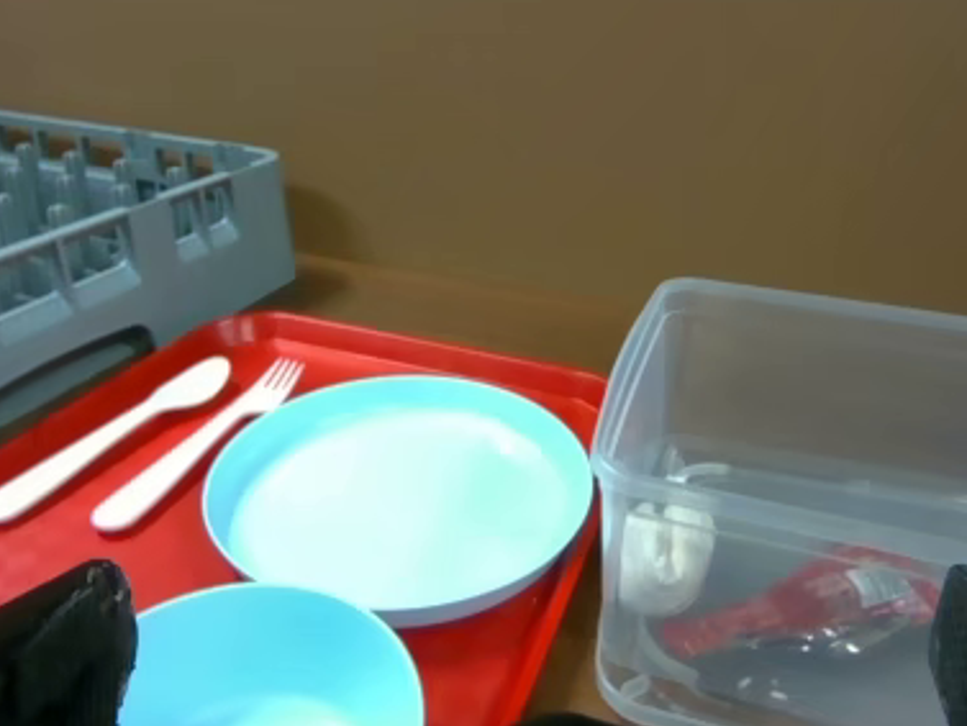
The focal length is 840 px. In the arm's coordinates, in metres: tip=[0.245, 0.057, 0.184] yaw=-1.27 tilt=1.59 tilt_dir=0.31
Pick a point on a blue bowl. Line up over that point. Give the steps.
Blue bowl: pixel (275, 675)
Where the gripper would land: below the picture
Error right in the picture ≈ -0.085 m
Error up in the picture ≈ 0.142 m
Picture right, in the arm's axes = (cos(yaw), sin(yaw)) = (cos(-1.27), sin(-1.27)) = (0.296, -0.955)
Picture up, in the arm's axes = (-sin(yaw), cos(yaw)) = (0.955, 0.296)
Move = error right * picture right + error up * picture up = -0.085 * (0.296, -0.955) + 0.142 * (0.955, 0.296) = (0.110, 0.123) m
Target = tip + move = (0.245, 0.057) + (0.110, 0.123) = (0.355, 0.180) m
Length of the move = sqrt(0.110^2 + 0.123^2) = 0.165 m
Lined up before the move (within 0.02 m)? 0.165 >= 0.02, so no
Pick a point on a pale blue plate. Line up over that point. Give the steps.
Pale blue plate: pixel (396, 493)
Where the gripper would land: below the picture
Error right in the picture ≈ -0.063 m
Error up in the picture ≈ 0.267 m
Picture right, in the arm's axes = (cos(yaw), sin(yaw)) = (cos(-1.27), sin(-1.27)) = (0.296, -0.955)
Picture up, in the arm's axes = (-sin(yaw), cos(yaw)) = (0.955, 0.296)
Move = error right * picture right + error up * picture up = -0.063 * (0.296, -0.955) + 0.267 * (0.955, 0.296) = (0.236, 0.139) m
Target = tip + move = (0.245, 0.057) + (0.236, 0.139) = (0.481, 0.196) m
Length of the move = sqrt(0.236^2 + 0.139^2) = 0.274 m
Lined up before the move (within 0.02 m)? 0.274 >= 0.02, so no
